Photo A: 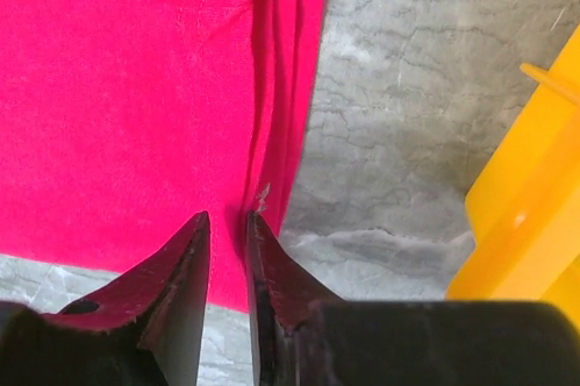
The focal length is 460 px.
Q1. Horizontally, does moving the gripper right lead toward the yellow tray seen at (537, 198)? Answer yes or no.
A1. Yes.

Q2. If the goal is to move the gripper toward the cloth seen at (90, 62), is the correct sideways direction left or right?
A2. left

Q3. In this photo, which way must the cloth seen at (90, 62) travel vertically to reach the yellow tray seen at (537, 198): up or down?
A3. down

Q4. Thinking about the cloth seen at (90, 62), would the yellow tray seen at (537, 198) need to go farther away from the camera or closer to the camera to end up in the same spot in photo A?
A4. farther

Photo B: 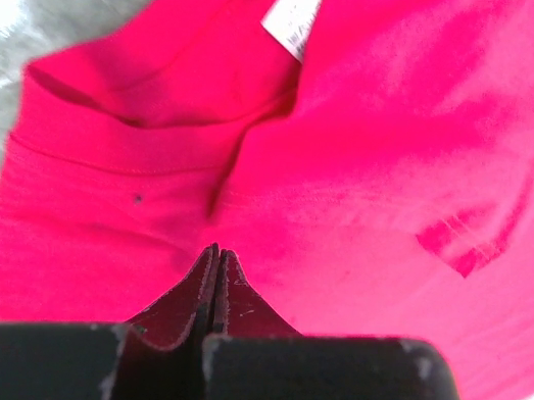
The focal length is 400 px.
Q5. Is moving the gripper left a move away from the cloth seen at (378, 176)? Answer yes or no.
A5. Yes.

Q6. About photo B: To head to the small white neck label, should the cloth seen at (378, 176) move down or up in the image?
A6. up

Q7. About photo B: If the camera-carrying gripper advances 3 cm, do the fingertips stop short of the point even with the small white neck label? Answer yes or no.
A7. Yes.

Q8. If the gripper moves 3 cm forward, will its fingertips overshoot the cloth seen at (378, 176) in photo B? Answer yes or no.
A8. No.

